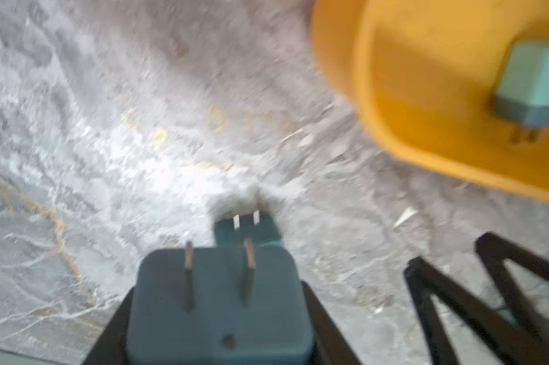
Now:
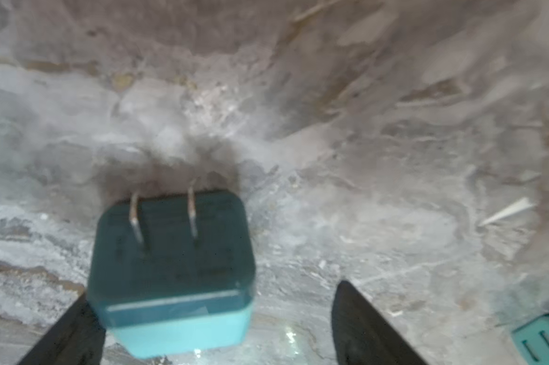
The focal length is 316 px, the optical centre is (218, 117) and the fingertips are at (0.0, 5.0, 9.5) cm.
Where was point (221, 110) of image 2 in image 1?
[260, 174]
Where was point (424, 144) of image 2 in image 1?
[344, 182]
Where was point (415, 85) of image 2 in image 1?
[330, 157]
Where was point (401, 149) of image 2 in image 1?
[334, 185]
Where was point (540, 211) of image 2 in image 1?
[422, 215]
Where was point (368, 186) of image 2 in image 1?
[326, 206]
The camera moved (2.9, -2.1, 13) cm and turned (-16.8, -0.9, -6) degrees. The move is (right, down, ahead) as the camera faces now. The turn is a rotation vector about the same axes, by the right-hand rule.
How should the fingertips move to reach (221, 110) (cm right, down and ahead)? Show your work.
In image 1: (260, 174)
Lens distortion: small
Without the rotation = (260, 174) rotated by (16.8, 0.9, 6) degrees = (263, 85)
Shift in x = 263 - 221 = 42 px
Pixels from centre = 263 - 218 = 45 px
Depth = (focal length * move right - pixels from centre * move ahead) / shift = (316 * 2.9 - 45 * 13) / 42 = (916.4 - 585) / 42 = 331.4 / 42 = 7.9 cm
Right of the camera = (x - centre x) * depth / focal length = (221 - 218) * 7.9 / 316 = 0.1 cm
Down from the camera = (y - centre y) * depth / focal length = (110 - 117) * 7.9 / 316 = -0.2 cm
From the fingertips = (right, down, depth) - fingertips = (0.1, -0.2, 7.9) - (0.0, 5.0, 9.5) = (0.1, -5.2, -1.6) cm
Between the fingers? no
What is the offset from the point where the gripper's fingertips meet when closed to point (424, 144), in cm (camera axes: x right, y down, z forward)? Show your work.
In image 1: (344, 182)
Lens distortion: small
Without the rotation = (344, 182) rotated by (16.8, 0.9, 6) degrees = (344, 101)
Shift in x = 344 - 424 = -80 px
Pixels from centre = 344 - 218 = 126 px
Depth = (focal length * move right - pixels from centre * move ahead) / shift = (316 * 2.9 - 126 * 13) / (-80) = (916.4 - 1638) / (-80) = -721.6 / (-80) = 9.0 cm
Right of the camera = (x - centre x) * depth / focal length = (424 - 218) * 9.0 / 316 = 5.9 cm
Down from the camera = (y - centre y) * depth / focal length = (144 - 117) * 9.0 / 316 = 0.8 cm
From the fingertips = (right, down, depth) - fingertips = (5.9, 0.8, 9.0) - (0.0, 5.0, 9.5) = (5.9, -4.2, -0.5) cm
Between the fingers? no
